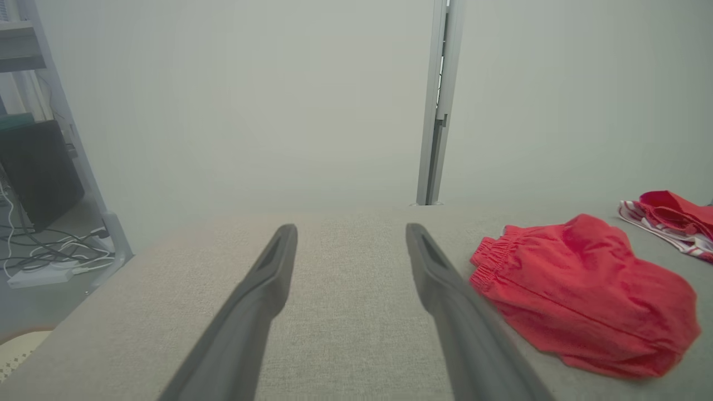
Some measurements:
(1) Between the garment near (x=580, y=289) and the spot at pixel (x=506, y=192), which is further from where the shot was taken?
Solution: the spot at pixel (x=506, y=192)
(2) What margin of depth does the spot at pixel (x=390, y=49) have over the spot at pixel (x=493, y=283)? In cm, please.
Solution: 40.5 centimeters
(3) Is the spot at pixel (x=304, y=258) more remote from the camera than the spot at pixel (x=355, y=287)? (Y/N)
Solution: Y
(4) The spot at pixel (x=385, y=33) is how far from the camera? In cm, please.
Solution: 64.1 centimeters
(5) Estimate how far from the lens the spot at pixel (x=353, y=184) is. In cm, please.
Solution: 80.0 centimeters
